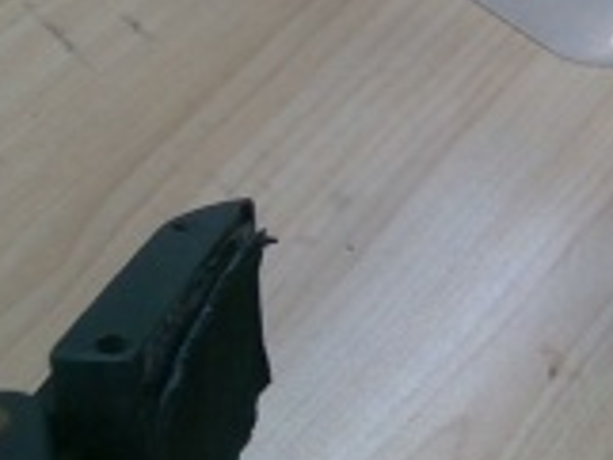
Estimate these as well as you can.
[request] Of the spot at column 245, row 146 and the spot at column 43, row 423, which is a longer way from the camera? Tell me briefly.
[reply] That's the spot at column 245, row 146.
[request] Of the spot at column 89, row 146 and the spot at column 378, row 306, which is a longer way from the camera? Tell me briefly.
[reply] That's the spot at column 89, row 146.
[request] Camera-to-spot at column 97, row 287 range? (Unit: meters) Tell me briefly.
[reply] Its depth is about 0.259m.
